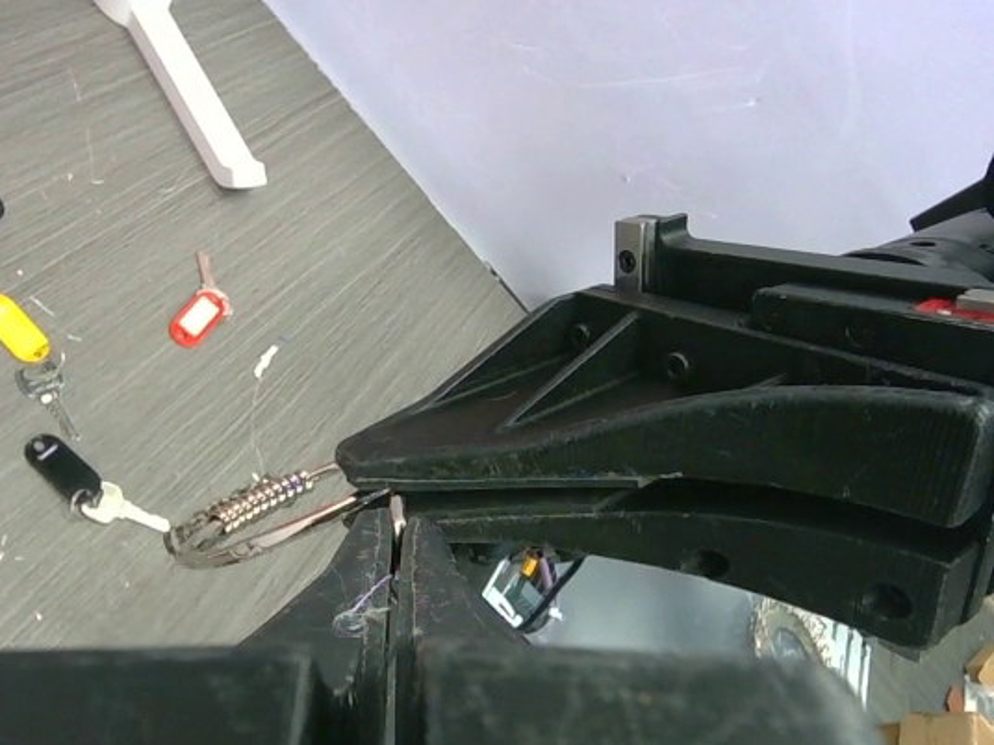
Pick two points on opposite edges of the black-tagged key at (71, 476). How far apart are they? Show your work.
True size ~ 5.0 cm
Opposite edges: (30, 439), (96, 499)
Size in pixels = sqrt((96 - 30)**2 + (499 - 439)**2) = 89 px
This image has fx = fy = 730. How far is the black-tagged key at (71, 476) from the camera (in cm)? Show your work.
Distance from the camera = focal length * true size / size in pixels = 730 * 5.0 / 89 = 41.0 cm
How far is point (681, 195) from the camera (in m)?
0.65
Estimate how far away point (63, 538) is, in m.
0.41
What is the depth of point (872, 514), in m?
0.13
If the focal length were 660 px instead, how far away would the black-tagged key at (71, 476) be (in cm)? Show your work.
Distance from the camera = focal length * true size / size in pixels = 660 * 5.0 / 89 = 37.1 cm
